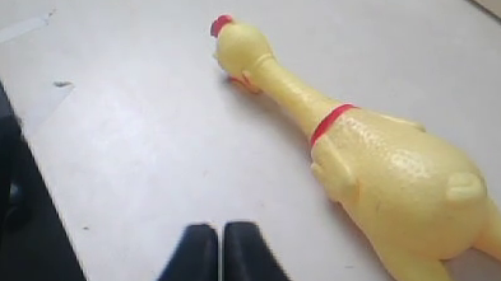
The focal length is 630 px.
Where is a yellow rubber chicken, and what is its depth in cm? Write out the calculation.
Location: (413, 191)
Endpoints: (367, 237), (463, 154)
Apparent size = √((463 - 367)² + (237 - 154)²) = 127 px
True size ≈ 8.3 cm
Depth = focal length × true size / apparent size = 630 × 8.3 / 127 = 41.2 cm
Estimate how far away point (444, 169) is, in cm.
39.7
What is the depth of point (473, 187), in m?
0.39
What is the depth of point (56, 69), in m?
0.59
